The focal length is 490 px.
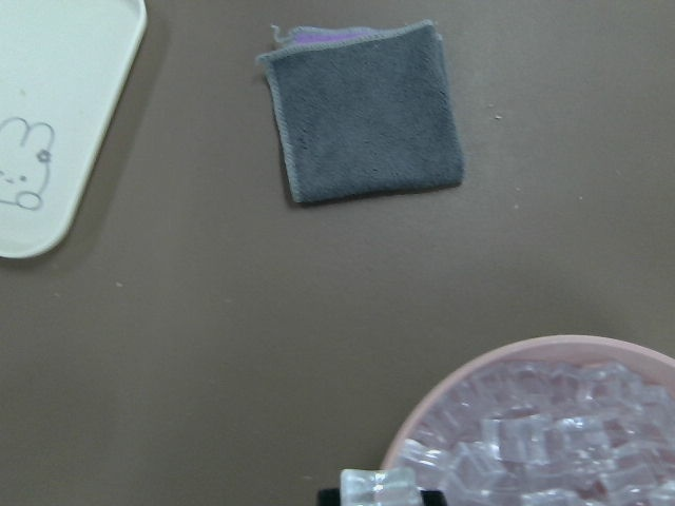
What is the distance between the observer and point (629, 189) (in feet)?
1.131

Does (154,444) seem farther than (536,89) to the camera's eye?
No

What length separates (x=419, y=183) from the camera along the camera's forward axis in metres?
0.336

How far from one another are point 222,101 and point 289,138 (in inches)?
2.46

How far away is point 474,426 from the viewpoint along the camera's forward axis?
252 mm

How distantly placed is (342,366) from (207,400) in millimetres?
90

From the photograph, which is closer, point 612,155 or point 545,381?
point 545,381

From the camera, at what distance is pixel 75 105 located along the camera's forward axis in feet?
1.173

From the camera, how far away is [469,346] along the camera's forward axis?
12.68 inches

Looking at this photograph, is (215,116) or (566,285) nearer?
(566,285)

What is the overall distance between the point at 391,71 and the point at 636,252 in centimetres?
21.3

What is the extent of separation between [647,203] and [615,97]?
0.273 feet

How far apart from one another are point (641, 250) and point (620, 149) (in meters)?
0.075

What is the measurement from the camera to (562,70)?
0.364 meters

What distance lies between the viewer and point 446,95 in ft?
1.132

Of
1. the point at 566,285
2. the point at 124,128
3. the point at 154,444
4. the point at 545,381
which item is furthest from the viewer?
the point at 124,128

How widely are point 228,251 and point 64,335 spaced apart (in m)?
0.121

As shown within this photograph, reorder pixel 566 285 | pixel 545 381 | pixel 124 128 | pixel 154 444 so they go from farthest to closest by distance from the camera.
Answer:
pixel 124 128 → pixel 566 285 → pixel 154 444 → pixel 545 381

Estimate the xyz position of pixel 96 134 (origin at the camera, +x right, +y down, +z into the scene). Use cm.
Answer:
(-17.5, -8.5, 35.2)

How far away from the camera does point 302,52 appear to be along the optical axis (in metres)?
0.355

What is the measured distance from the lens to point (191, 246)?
337mm

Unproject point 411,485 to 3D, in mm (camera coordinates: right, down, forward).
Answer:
(21, 67, 140)

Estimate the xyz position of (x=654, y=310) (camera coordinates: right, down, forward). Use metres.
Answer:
(0.212, 0.040, 0.327)
